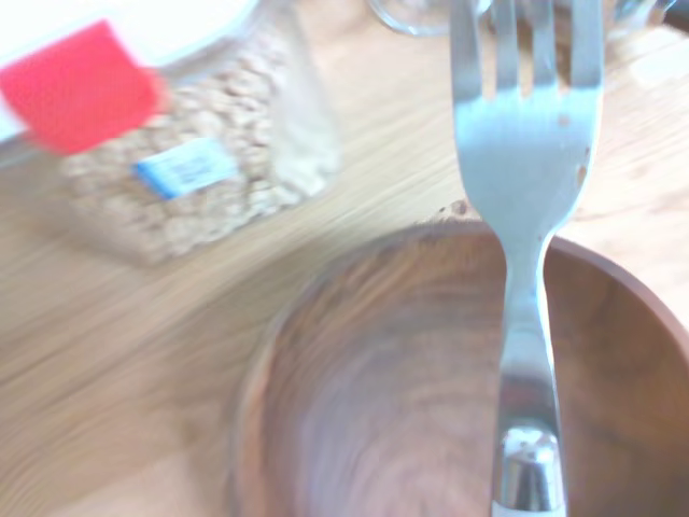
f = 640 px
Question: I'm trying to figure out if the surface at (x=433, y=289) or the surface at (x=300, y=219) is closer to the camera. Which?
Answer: the surface at (x=433, y=289)

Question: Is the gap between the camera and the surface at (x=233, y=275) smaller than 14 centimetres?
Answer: nope

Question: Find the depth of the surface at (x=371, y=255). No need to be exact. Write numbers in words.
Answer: twenty-seven centimetres

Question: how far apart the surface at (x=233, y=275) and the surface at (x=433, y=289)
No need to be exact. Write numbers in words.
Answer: eleven centimetres

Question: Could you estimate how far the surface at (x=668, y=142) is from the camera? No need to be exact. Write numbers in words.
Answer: thirty-two centimetres

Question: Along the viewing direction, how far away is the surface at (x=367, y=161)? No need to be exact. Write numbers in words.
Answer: thirty-four centimetres

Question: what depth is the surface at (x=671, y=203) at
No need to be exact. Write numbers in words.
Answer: thirty-one centimetres

